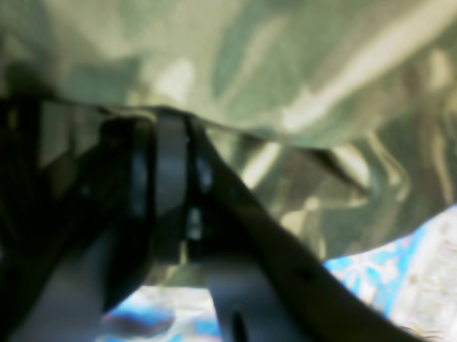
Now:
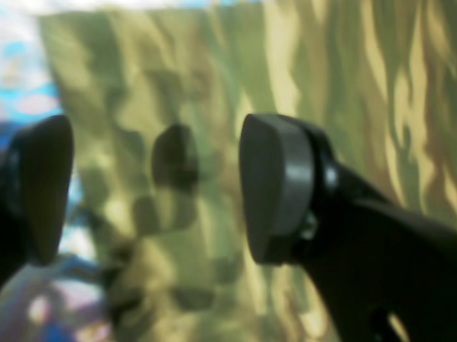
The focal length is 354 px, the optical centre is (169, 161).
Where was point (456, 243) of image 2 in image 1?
on the gripper
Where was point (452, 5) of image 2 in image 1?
out of view
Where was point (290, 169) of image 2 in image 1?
moved
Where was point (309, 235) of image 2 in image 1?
on the gripper
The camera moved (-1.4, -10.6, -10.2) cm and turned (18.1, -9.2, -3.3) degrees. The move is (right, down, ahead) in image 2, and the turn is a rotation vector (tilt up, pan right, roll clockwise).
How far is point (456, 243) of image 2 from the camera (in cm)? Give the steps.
Match in image 1: it moves with the camera, so can't triangulate
Depth by eye ≈ 5.6 cm
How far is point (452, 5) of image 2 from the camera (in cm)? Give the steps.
Match in image 1: out of view, so can't triangulate
Depth by eye ≈ 20.1 cm
